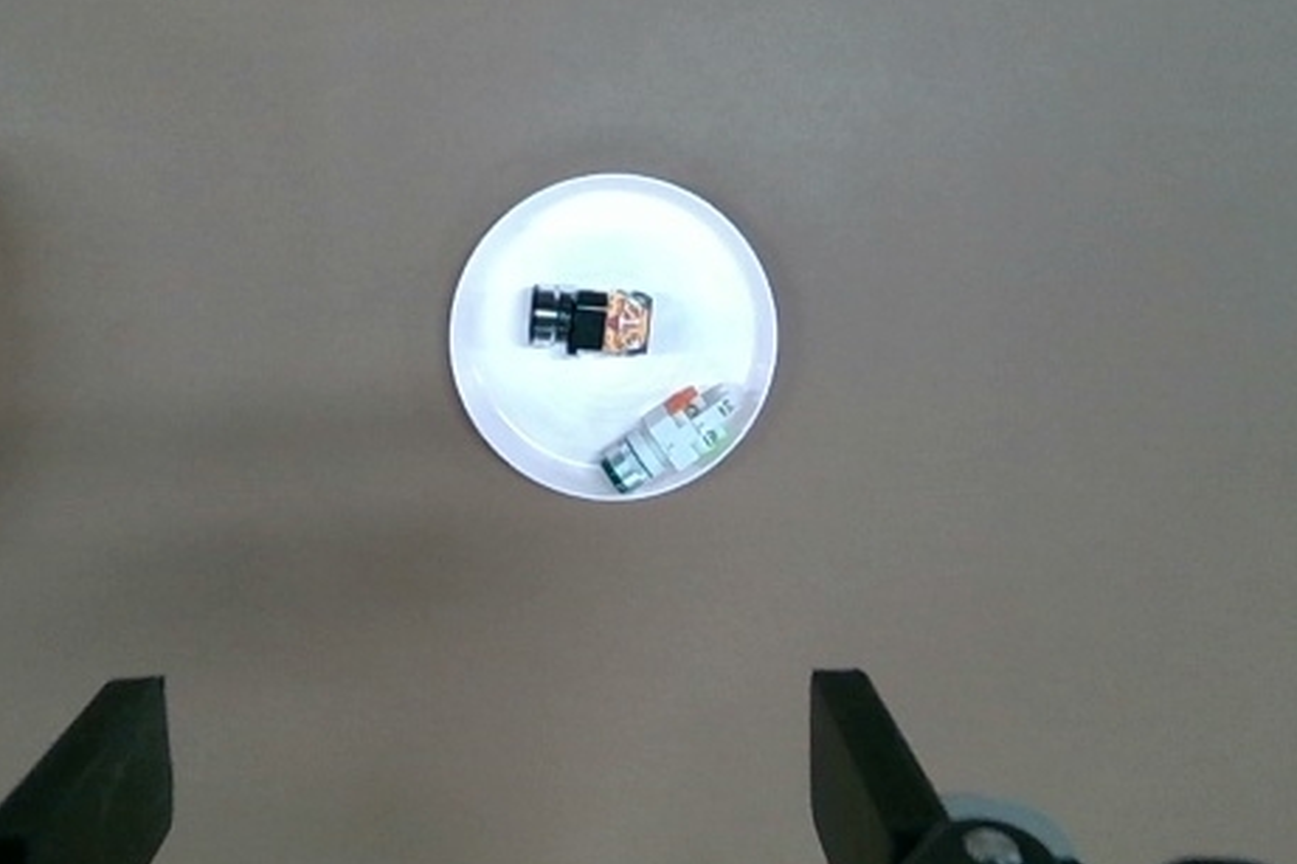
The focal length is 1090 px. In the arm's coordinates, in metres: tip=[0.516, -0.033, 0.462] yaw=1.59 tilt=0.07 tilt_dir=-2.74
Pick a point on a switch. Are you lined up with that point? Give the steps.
Switch: at (589, 322)
Going straight down, the gripper lands at: (555, 358)
Offset right in the picture ≈ 0.020 m
Offset up in the picture ≈ 0.022 m
Picture right, in the arm's axes = (cos(yaw), sin(yaw)) = (cos(1.59), sin(1.59)) = (-0.019, 1.000)
Picture up, in the arm's axes = (-sin(yaw), cos(yaw)) = (-1.000, -0.019)
Move = offset right × picture right + offset up × picture up = 0.020 × (-0.019, 1.000) + 0.022 × (-1.000, -0.019) = (-0.022, 0.020) m
Goal = tip + move = (0.516, -0.033) + (-0.022, 0.020) = (0.494, -0.013) m
Distance to move = √((-0.022)² + 0.020²) = 0.030 m
Lined up (within 0.02 m)? 0.030 ≥ 0.02, so no
